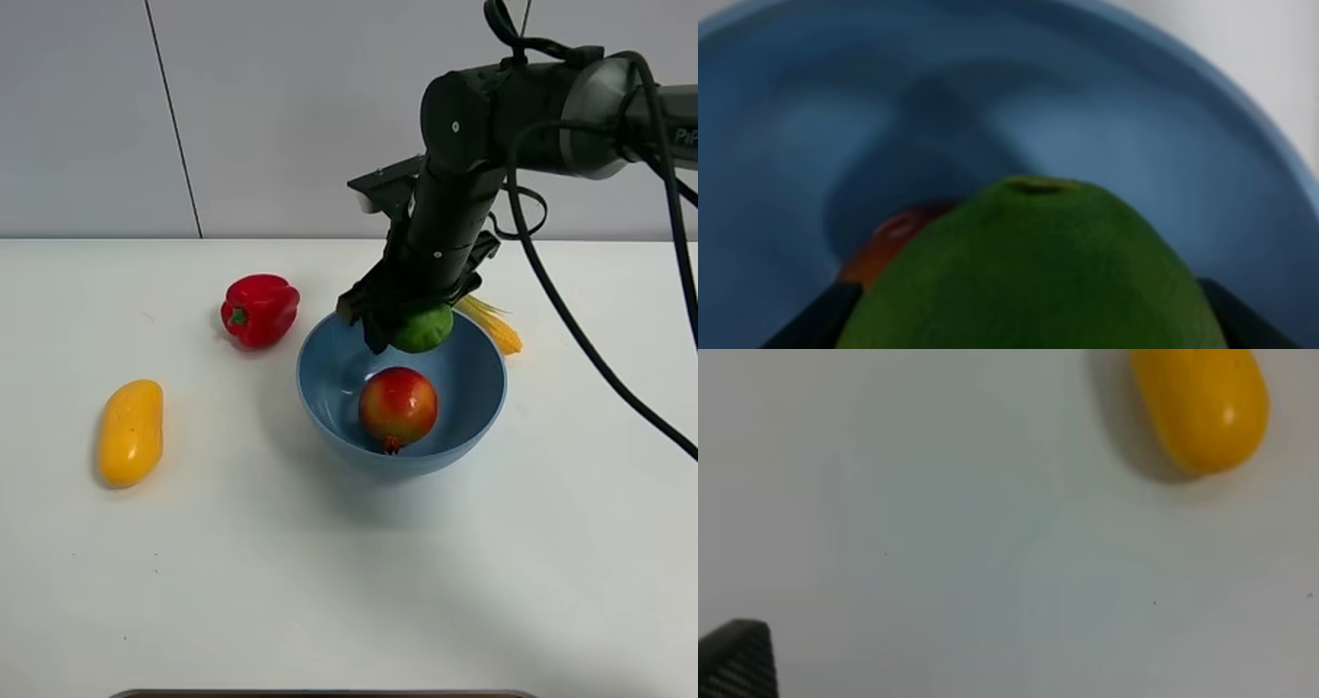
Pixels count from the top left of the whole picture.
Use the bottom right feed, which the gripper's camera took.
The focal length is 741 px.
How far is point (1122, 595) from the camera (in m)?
0.362
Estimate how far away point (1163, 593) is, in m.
0.363
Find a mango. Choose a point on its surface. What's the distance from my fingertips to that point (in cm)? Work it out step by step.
Where the fingertips would meet: pixel (1063, 668), depth ≈ 12.4 cm
Mango: pixel (1198, 375), depth ≈ 35.9 cm
Forward = object depth - fingertip depth = 35.9 - 12.4 = 23.5 cm
Right of the fingertips ≈ 7.2 cm
Down from the fingertips ≈ -8.4 cm
Straight-line distance = √(forward² + right² + down²) = √(23.5² + 7.2² + (-8.4)²) = 26.0 cm
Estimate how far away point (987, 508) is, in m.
0.383
